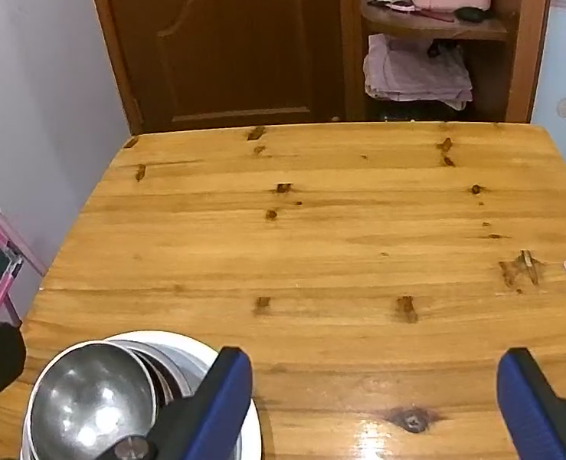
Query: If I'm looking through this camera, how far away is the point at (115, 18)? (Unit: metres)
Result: 1.506
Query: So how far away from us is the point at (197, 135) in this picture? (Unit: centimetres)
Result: 71.7
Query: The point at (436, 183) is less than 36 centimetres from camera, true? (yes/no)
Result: No
